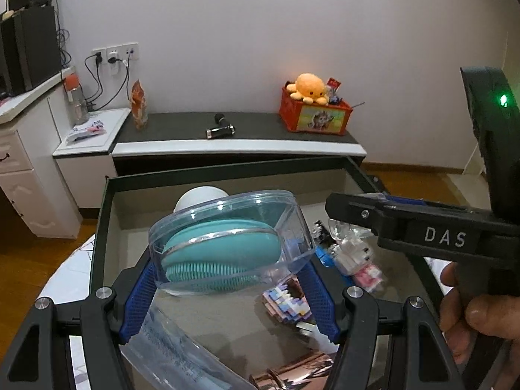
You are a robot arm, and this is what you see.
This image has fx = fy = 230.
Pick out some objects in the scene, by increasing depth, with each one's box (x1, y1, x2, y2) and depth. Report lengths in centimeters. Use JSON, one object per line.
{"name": "teal silicone brush", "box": [162, 219, 282, 292], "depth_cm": 8.3}
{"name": "white round object", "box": [174, 186, 229, 212], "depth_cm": 17.7}
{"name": "orange octopus plush", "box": [286, 73, 329, 105], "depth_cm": 91.9}
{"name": "red toy box", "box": [279, 82, 353, 135], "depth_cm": 99.8}

